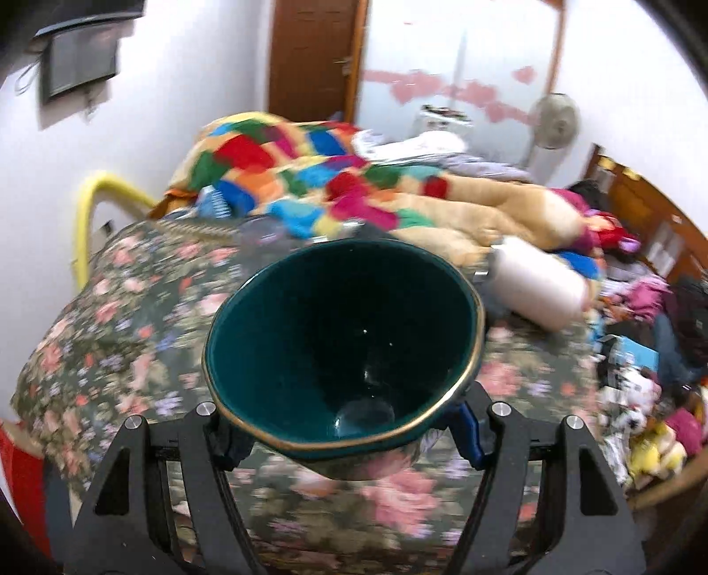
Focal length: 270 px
Would you say the dark green cup at [343, 350] is behind the spot at [264, 183], depth-wise, from the camera's view?
Answer: No.
Which is the far one, the spot at [507, 248] or the spot at [523, 104]?
Answer: The spot at [523, 104].
I want to know how far the spot at [295, 86] is from the camera. [inches] No need to be exact.
Answer: Approx. 82 inches.
How far is the spot at [475, 476] to the dark green cup at [343, 350]? [inches] No need to be exact.
Answer: Approx. 8 inches.
The spot at [303, 338]: less than 3 inches from camera?
Answer: No.
Is the spot at [475, 476] more distant from the camera than 3 inches?
Answer: Yes.
What's the distance from my viewpoint to the spot at [201, 222]? [inches] No need to be exact.
Answer: Approx. 20 inches.
